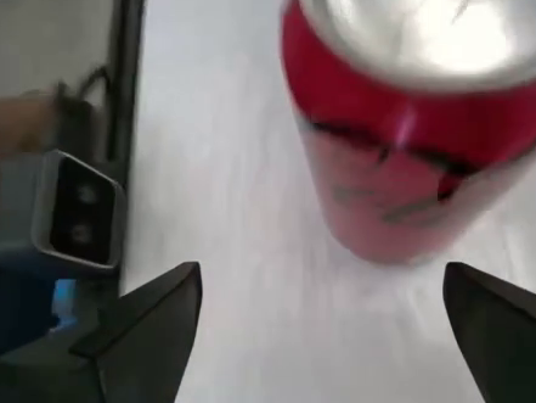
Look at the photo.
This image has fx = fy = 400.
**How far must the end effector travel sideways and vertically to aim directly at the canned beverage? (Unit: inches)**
right 0.6 and up 2.1

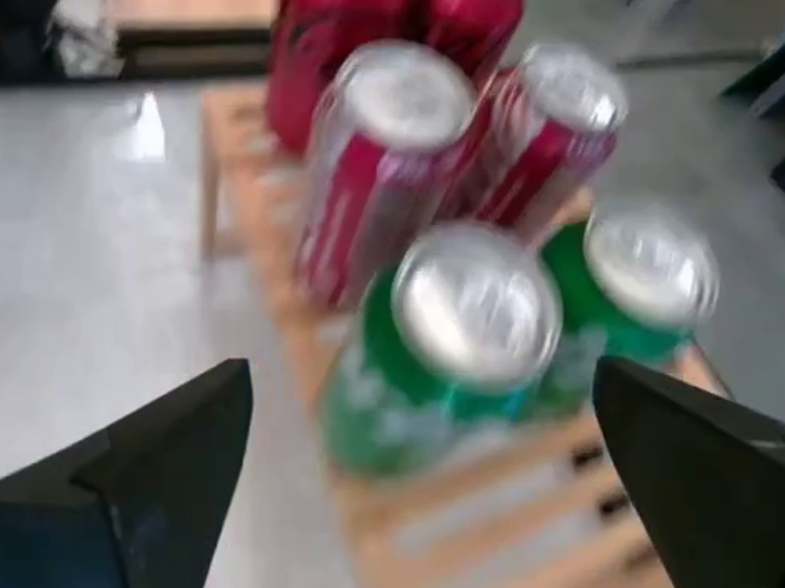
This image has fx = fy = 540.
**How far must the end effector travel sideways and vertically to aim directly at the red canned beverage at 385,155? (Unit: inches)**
left 0.3 and up 1.4

